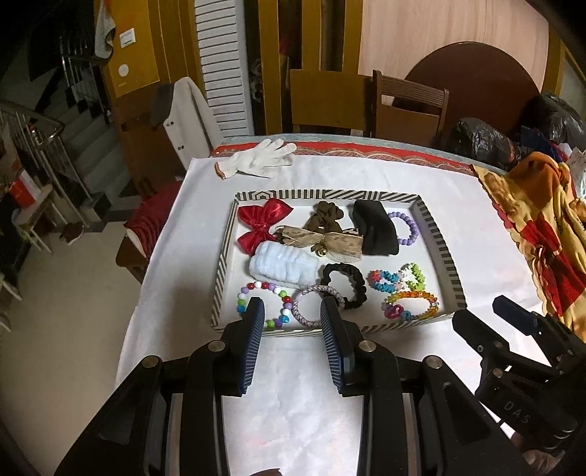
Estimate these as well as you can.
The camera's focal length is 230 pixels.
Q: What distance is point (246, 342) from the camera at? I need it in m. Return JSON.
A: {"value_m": 0.084}
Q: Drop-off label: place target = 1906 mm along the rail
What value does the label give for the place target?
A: 1906 mm
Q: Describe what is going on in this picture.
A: A black gripper reaches over a table covered with a white cloth, where a tray with a striped rim holds bows, hair ties and colourful beaded bands. A white glove lies behind the tray and a red and yellow patterned cloth hangs at the right. Wooden chairs stand behind the table, and there are stairs in the background on the left.
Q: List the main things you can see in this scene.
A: Tray, hair accessories, beaded bands, white glove, table, patterned cloth, chairs, gripper
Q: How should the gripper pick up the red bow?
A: Pinch it gently at the central knot
